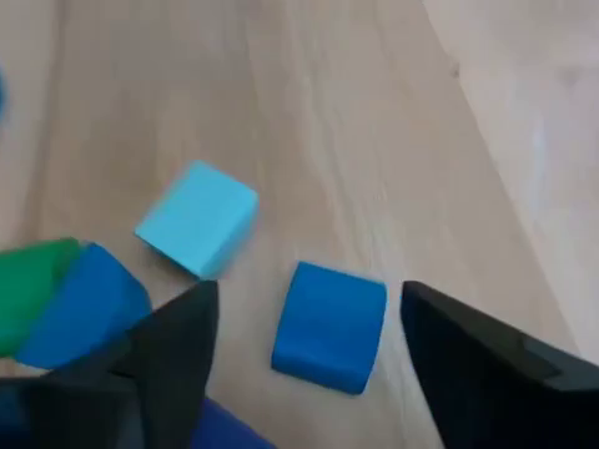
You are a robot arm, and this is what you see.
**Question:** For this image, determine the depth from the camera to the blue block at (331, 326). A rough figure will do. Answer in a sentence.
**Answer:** The blue block at (331, 326) is at a depth of 13 cm.

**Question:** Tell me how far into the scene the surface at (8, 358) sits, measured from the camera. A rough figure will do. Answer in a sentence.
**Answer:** In camera coordinates, the surface at (8, 358) has a depth of 13 cm.

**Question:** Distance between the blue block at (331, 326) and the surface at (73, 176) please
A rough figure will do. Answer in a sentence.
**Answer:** As the crow flies, the blue block at (331, 326) to the surface at (73, 176) is 12 cm.

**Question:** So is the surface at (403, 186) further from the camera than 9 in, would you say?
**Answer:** no

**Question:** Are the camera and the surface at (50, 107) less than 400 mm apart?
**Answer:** yes

